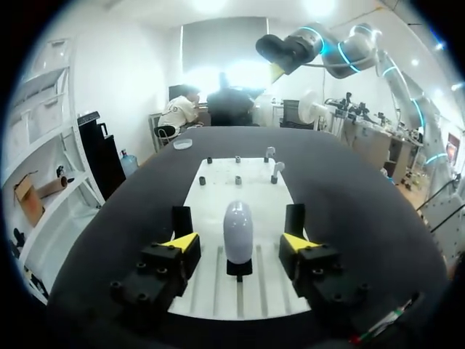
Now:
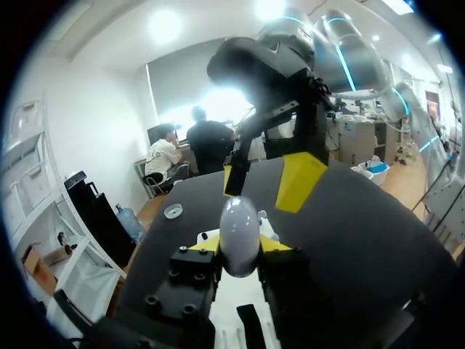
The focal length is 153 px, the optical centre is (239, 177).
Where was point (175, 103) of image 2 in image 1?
[203, 67]
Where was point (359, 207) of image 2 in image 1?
[362, 179]
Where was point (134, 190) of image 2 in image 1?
[142, 140]
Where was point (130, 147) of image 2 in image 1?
[148, 99]
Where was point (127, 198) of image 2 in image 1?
[134, 147]
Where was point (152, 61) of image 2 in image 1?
[188, 23]
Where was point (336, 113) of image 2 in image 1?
[357, 116]
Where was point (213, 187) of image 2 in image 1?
[226, 134]
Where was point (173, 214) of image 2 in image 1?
[182, 146]
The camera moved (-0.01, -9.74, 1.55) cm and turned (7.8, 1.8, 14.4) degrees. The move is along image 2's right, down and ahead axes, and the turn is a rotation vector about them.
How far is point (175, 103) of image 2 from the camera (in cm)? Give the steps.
Match in image 1: (203, 67)
Lens distortion: too large to triangulate
Depth ≈ 231.3 cm
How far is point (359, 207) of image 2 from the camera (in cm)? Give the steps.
Match in image 1: (362, 179)
Lens distortion: too large to triangulate
Depth ≈ 26.6 cm
